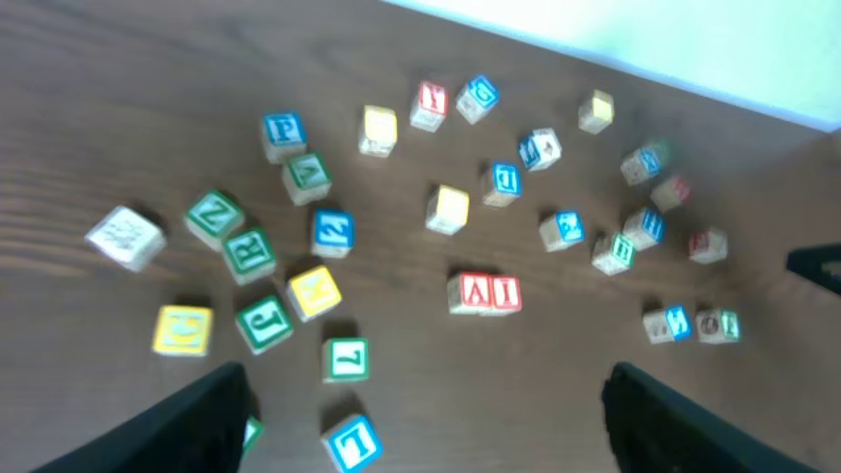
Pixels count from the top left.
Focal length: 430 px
1. With the cube at (124, 237) as the reference, is the cream fish block at (448, 208) to its left or right in the image?
[A] right
[B] left
[A] right
2. Say the robot moves its gripper 10 centimeters forward in the direction it's pointing. Would the fingertips end up short of where they'd be level with the cream fish block at (448, 208)?
[A] No
[B] Yes
[B] Yes
3. If the gripper were moved 31 centimeters forward, would its fingertips pass beyond the cube at (124, 237)?
[A] No
[B] Yes
[B] Yes
